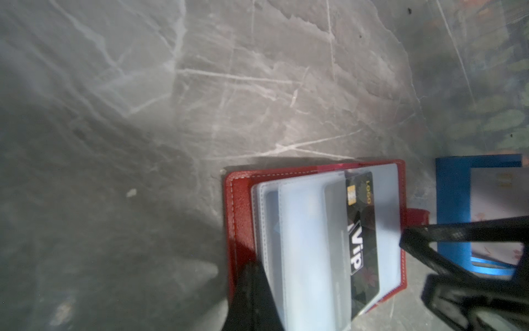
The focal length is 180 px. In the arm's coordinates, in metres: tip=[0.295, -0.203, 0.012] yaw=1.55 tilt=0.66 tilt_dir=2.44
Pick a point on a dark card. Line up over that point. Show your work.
Dark card: pixel (361, 229)
Where the gripper would land: (250, 270)
Gap right in the image ≈ 0.077 m
Gap up in the image ≈ 0.013 m
Image right, in the arm's axes = (cos(yaw), sin(yaw)) = (cos(1.55), sin(1.55)) = (0.021, 1.000)
Image up, in the arm's axes = (-sin(yaw), cos(yaw)) = (-1.000, 0.021)
Move = gap right * image right + gap up * image up = 0.077 * (0.021, 1.000) + 0.013 * (-1.000, 0.021) = (-0.011, 0.077) m
Goal = tip + move = (0.295, -0.203) + (-0.011, 0.077) = (0.284, -0.126) m
Length of the move = sqrt((-0.011)^2 + 0.077^2) = 0.078 m
Already lined up (within 0.02 m)? 0.078 >= 0.02, so no
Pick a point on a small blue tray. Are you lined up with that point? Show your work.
Small blue tray: pixel (452, 200)
Where the gripper would land: (250, 270)
Gap right in the image ≈ 0.223 m
Gap up in the image ≈ 0.021 m
Image right, in the arm's axes = (cos(yaw), sin(yaw)) = (cos(1.55), sin(1.55)) = (0.021, 1.000)
Image up, in the arm's axes = (-sin(yaw), cos(yaw)) = (-1.000, 0.021)
Move = gap right * image right + gap up * image up = 0.223 * (0.021, 1.000) + 0.021 * (-1.000, 0.021) = (-0.016, 0.223) m
Goal = tip + move = (0.295, -0.203) + (-0.016, 0.223) = (0.279, 0.020) m
Length of the move = sqrt((-0.016)^2 + 0.223^2) = 0.224 m
Lined up (within 0.02 m)? 0.224 >= 0.02, so no
